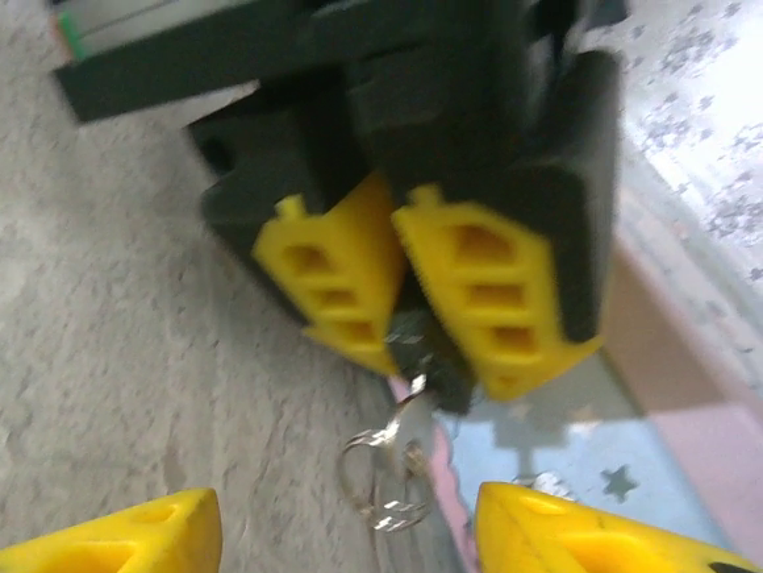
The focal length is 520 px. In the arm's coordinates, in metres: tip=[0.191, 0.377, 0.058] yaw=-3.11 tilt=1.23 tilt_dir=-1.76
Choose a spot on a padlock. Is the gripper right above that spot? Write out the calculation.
Padlock: at (447, 385)
Going straight down, the gripper lands at: (260, 569)
Offset right in the image ~ 0.014 m
Offset up in the image ~ 0.022 m
Image right, in the arm's axes = (cos(yaw), sin(yaw)) = (cos(-3.11), sin(-3.11)) = (-1.000, -0.032)
Image up, in the arm's axes = (-sin(yaw), cos(yaw)) = (0.032, -1.000)
Move = offset right * image right + offset up * image up = 0.014 * (-1.000, -0.032) + 0.022 * (0.032, -1.000) = (-0.013, -0.022) m
Target = tip + move = (0.191, 0.377) + (-0.013, -0.022) = (0.178, 0.355) m
Distance to move = sqrt((-0.013)**2 + (-0.022)**2) = 0.026 m
Lined up (within 0.02 m)? 0.026 >= 0.02, so no
